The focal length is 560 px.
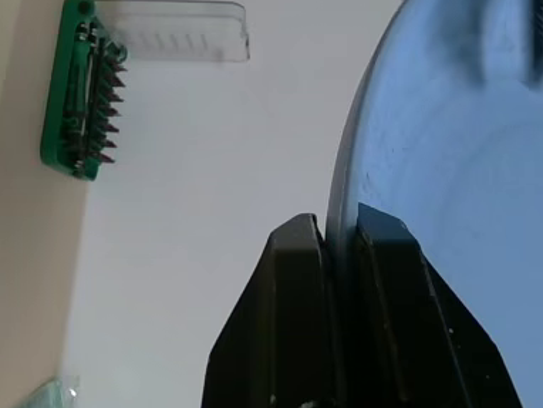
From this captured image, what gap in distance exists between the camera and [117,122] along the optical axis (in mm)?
586

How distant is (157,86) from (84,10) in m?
0.127

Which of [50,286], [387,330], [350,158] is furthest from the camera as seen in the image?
[50,286]

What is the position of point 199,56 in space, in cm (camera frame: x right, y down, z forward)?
(-7.4, -15.2, 57.3)

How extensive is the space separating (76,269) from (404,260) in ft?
1.760

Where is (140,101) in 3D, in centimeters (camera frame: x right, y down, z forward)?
(-13.9, -10.9, 59.0)

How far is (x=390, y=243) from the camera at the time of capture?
3.03 inches

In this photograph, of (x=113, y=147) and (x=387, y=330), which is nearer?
(x=387, y=330)

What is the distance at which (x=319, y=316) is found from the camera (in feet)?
0.228

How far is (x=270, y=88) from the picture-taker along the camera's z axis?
0.594m

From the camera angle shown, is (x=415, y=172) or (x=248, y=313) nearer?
(x=248, y=313)

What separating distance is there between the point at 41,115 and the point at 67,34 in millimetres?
75

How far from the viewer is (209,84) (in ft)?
1.950

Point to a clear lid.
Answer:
(182, 30)

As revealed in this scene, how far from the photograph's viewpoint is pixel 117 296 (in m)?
0.559

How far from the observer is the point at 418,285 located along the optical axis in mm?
72

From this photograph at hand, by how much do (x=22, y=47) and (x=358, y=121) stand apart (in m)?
0.388

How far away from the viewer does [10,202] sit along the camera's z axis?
1.363 feet
